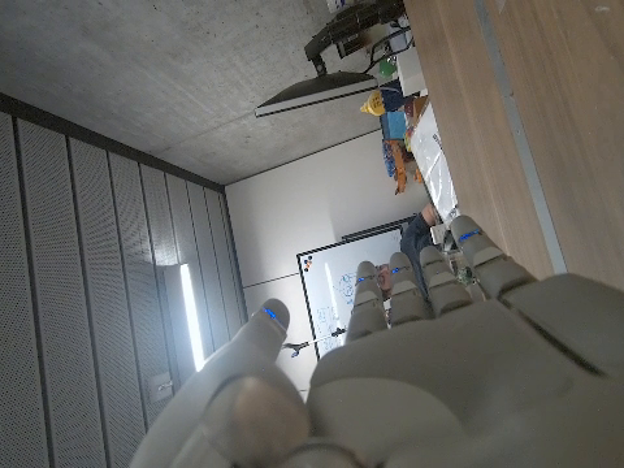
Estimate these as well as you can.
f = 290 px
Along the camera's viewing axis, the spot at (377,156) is 2.37 metres out.
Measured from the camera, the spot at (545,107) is 0.18 metres away.
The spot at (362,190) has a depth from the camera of 2.37 metres.
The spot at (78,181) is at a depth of 1.53 metres.
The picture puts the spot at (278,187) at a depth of 2.59 metres.
